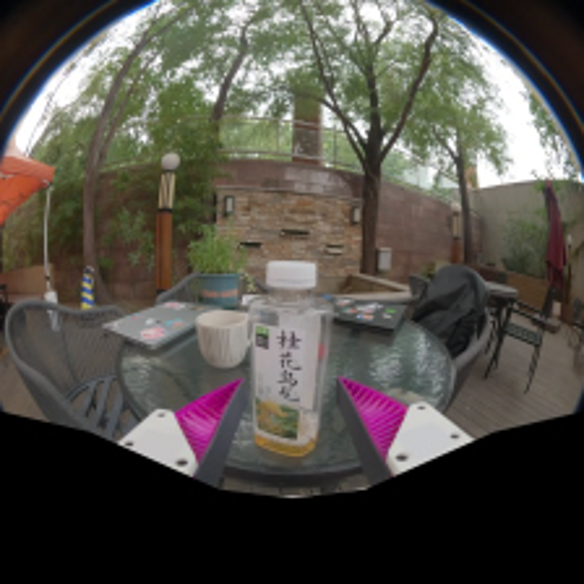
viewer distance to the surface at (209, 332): 0.34 m
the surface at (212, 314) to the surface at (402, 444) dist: 0.39 m
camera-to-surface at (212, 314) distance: 0.40 m
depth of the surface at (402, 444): 0.06 m
